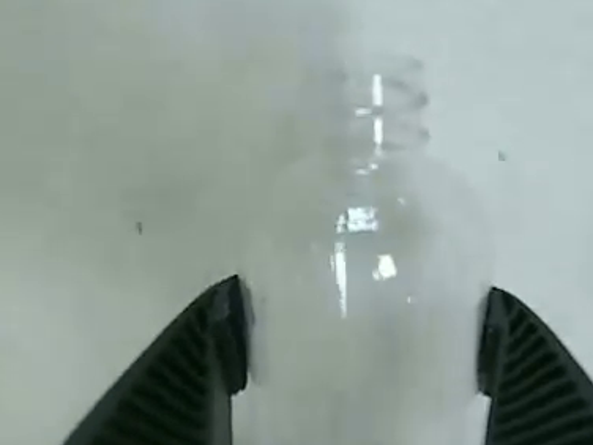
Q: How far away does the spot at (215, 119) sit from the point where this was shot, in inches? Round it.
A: 6 in.
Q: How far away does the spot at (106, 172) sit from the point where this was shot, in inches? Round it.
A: 6 in.
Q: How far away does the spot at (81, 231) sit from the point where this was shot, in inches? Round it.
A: 6 in.
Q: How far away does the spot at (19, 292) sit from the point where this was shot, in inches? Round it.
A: 7 in.
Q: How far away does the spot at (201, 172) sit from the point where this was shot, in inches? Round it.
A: 6 in.
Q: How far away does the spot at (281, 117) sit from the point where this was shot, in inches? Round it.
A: 6 in.
